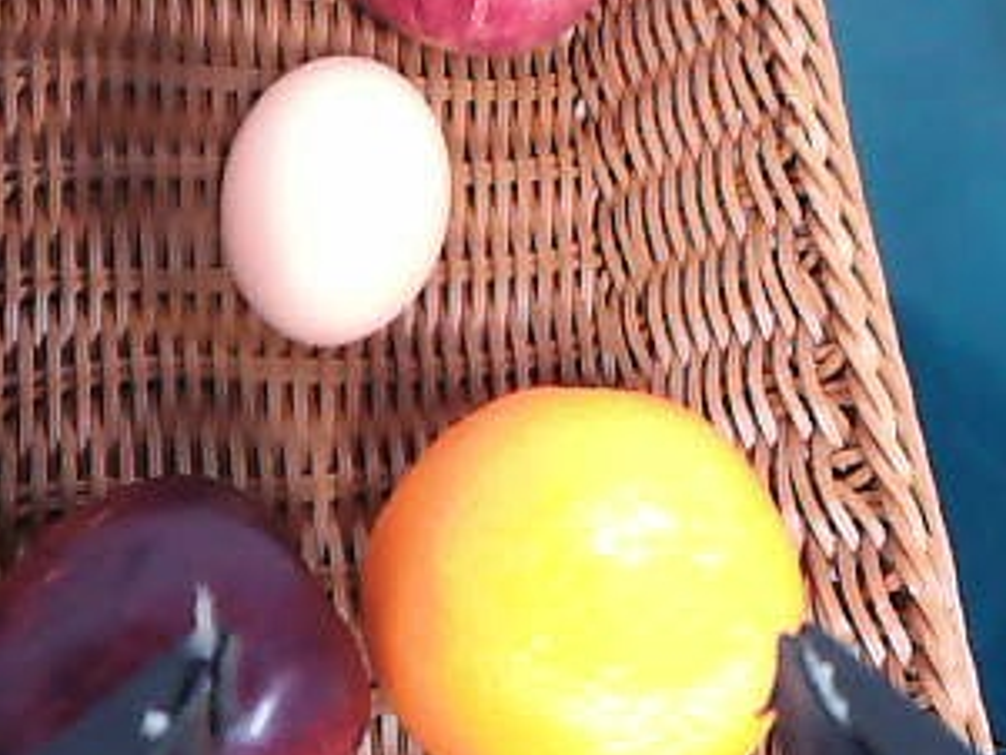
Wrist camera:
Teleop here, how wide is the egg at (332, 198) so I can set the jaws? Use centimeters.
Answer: Maybe 4.3 cm.
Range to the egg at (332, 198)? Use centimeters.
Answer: About 27.9 cm.
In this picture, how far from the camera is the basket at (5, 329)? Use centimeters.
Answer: I'd say 29.3 cm.
